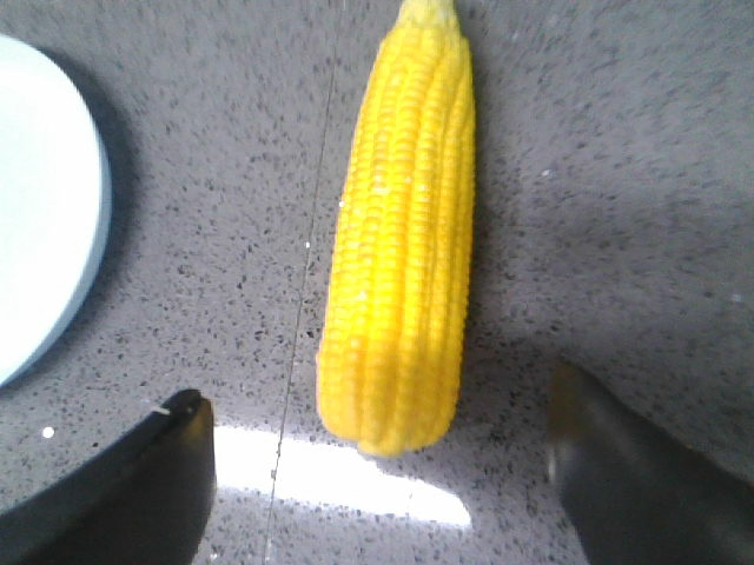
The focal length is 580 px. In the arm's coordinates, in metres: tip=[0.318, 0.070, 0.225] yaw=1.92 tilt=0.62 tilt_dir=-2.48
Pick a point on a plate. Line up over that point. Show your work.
Plate: at (47, 201)
Spot straight below the gripper: (437, 416)
Gap right in the picture ≈ -0.181 m
Gap up in the picture ≈ 0.100 m
Picture right, in the arm's axes = (cos(yaw), sin(yaw)) = (cos(1.92), sin(1.92)) = (-0.342, 0.940)
Picture up, in the arm's axes = (-sin(yaw), cos(yaw)) = (-0.940, -0.342)
Move = gap right × picture right + gap up × picture up = -0.181 × (-0.342, 0.940) + 0.100 × (-0.940, -0.342) = (-0.032, -0.204) m
New position = tip + move = (0.318, 0.070) + (-0.032, -0.204) = (0.286, -0.134) m
Distance to move = √((-0.032)² + (-0.204)²) = 0.206 m
Lined up before the move (within 0.02 m)? 0.206 ≥ 0.02, so no
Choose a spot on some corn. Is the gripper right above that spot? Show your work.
Corn: at (399, 234)
Spot straight below the gripper: (437, 416)
Gap right in the picture ≈ -0.008 m
Gap up in the picture ≈ 0.059 m
Picture right, in the arm's axes = (cos(yaw), sin(yaw)) = (cos(1.92), sin(1.92)) = (-0.342, 0.940)
Picture up, in the arm's axes = (-sin(yaw), cos(yaw)) = (-0.940, -0.342)
Move = gap right × picture right + gap up × picture up = -0.008 × (-0.342, 0.940) + 0.059 × (-0.940, -0.342) = (-0.053, -0.028) m
New position = tip + move = (0.318, 0.070) + (-0.053, -0.028) = (0.265, 0.042) m
Distance to move = √((-0.053)² + (-0.028)²) = 0.060 m
Lined up (within 0.02 m)? 0.060 ≥ 0.02, so no
